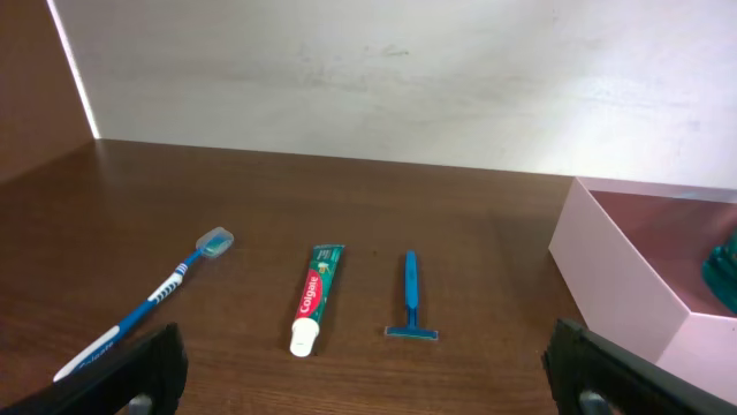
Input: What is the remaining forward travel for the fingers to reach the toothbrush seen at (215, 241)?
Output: 26 cm.
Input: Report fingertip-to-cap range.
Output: 21 cm.
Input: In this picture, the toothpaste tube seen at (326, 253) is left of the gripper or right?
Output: Left.
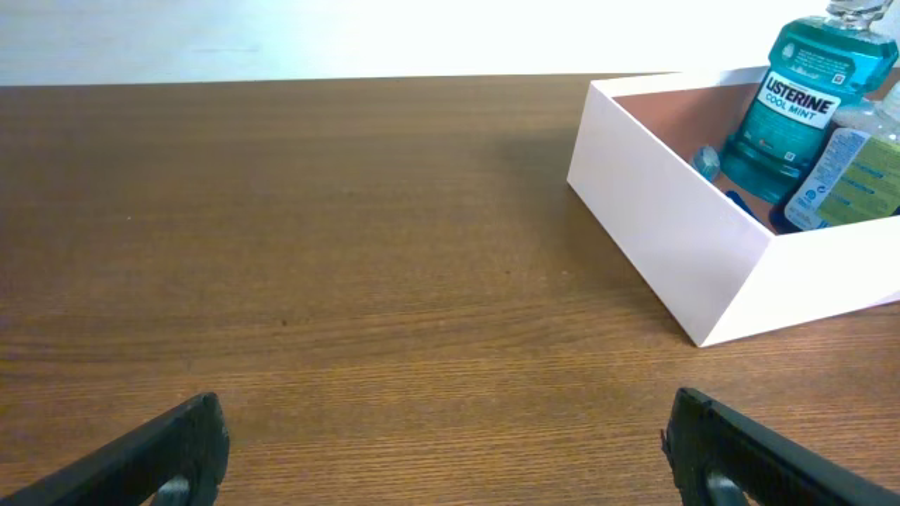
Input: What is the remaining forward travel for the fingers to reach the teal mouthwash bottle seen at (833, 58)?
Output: 28 cm.
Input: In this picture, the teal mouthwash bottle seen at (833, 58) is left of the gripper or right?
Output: Right.
